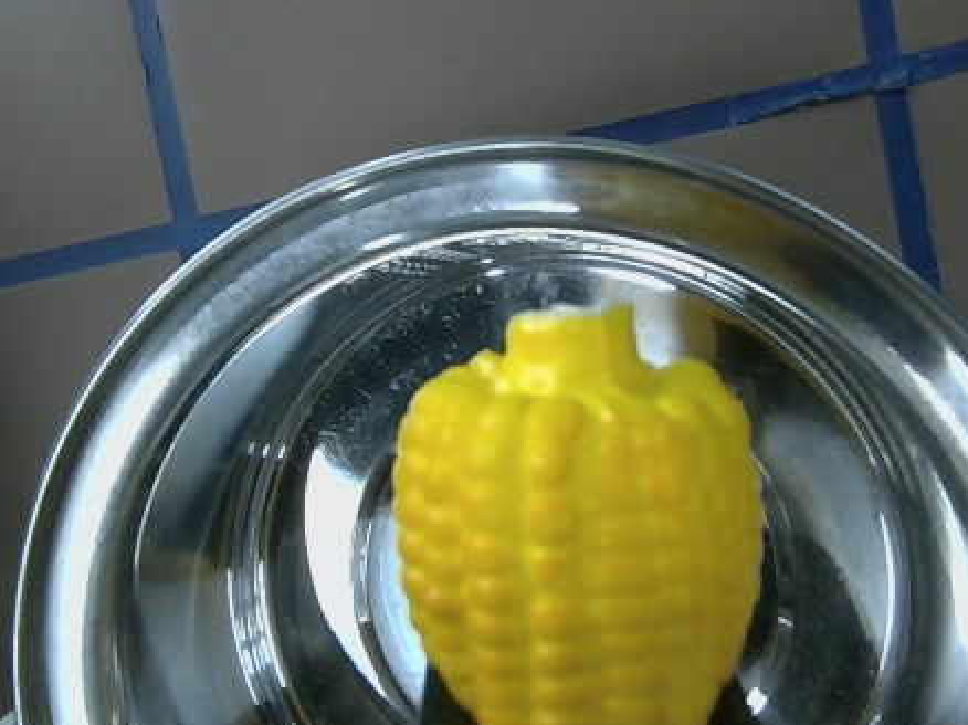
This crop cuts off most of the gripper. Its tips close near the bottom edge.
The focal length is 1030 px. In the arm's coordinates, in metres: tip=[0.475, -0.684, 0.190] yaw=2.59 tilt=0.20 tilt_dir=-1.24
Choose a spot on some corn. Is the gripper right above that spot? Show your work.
Corn: at (575, 482)
Spot straight below the gripper: (575, 706)
Offset right in the image: about 0.005 m
Offset up in the image: about 0.040 m
Image right, in the arm's axes = (cos(yaw), sin(yaw)) = (cos(2.59), sin(2.59)) = (-0.852, 0.524)
Image up, in the arm's axes = (-sin(yaw), cos(yaw)) = (-0.524, -0.852)
Move = offset right * image right + offset up * image up = 0.005 * (-0.852, 0.524) + 0.040 * (-0.524, -0.852) = (-0.025, -0.031) m
New position = tip + move = (0.475, -0.684) + (-0.025, -0.031) = (0.450, -0.715) m
Distance to move = sqrt((-0.025)^2 + (-0.031)^2) = 0.040 m
Lined up (within 0.02 m)? 0.040 >= 0.02, so no
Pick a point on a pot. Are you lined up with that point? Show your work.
Pot: at (944, 622)
Spot straight below the gripper: (575, 706)
Offset right in the image: about 0.076 m
Offset up in the image: about -0.007 m (measured in the arm's xy plane; from this camera angle, the point appears above the landing spot)
Image right, in the arm's axes = (cos(yaw), sin(yaw)) = (cos(2.59), sin(2.59)) = (-0.852, 0.524)
Image up, in the arm's axes = (-sin(yaw), cos(yaw)) = (-0.524, -0.852)
Move = offset right * image right + offset up * image up = 0.076 * (-0.852, 0.524) + (-0.007) * (-0.524, -0.852) = (-0.061, 0.046) m
New position = tip + move = (0.475, -0.684) + (-0.061, 0.046) = (0.414, -0.638) m
Distance to move = sqrt((-0.061)^2 + 0.046^2) = 0.076 m
Lined up (within 0.02 m)? 0.076 >= 0.02, so no
